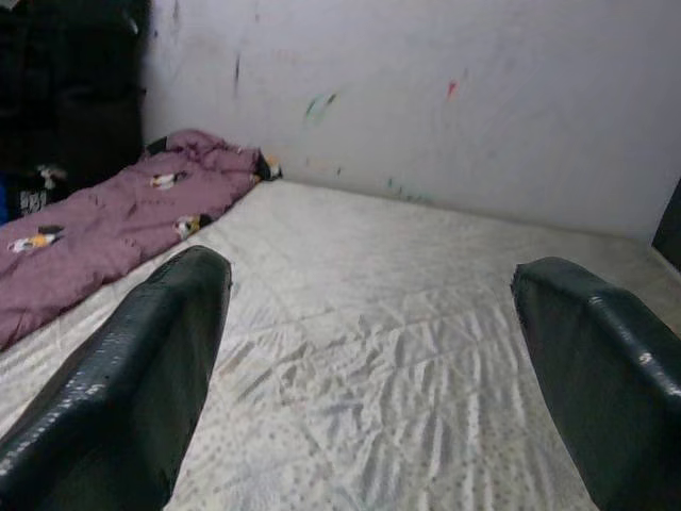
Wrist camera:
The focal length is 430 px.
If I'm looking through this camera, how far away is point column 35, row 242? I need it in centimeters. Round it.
101 cm
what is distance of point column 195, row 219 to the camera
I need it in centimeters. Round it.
118 cm
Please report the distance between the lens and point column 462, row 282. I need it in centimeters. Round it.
105 cm
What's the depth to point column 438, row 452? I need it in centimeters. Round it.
61 cm
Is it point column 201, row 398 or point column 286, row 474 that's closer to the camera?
Point column 201, row 398
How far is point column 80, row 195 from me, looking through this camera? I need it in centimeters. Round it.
125 cm
